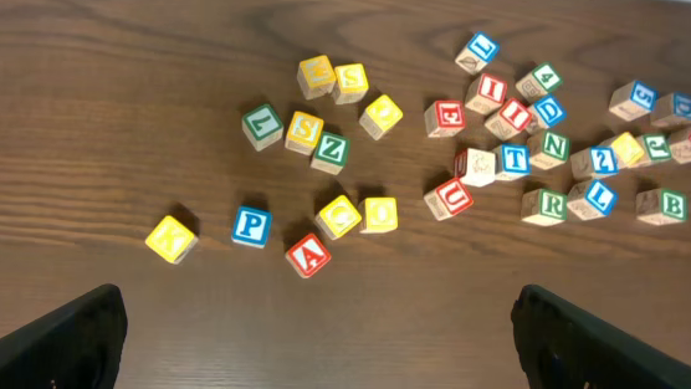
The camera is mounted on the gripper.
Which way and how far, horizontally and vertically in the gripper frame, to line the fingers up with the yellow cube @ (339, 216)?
22 mm right and 134 mm down

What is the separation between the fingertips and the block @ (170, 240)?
280 mm

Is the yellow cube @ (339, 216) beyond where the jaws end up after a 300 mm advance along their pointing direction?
No

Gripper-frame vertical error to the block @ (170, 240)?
137 mm down

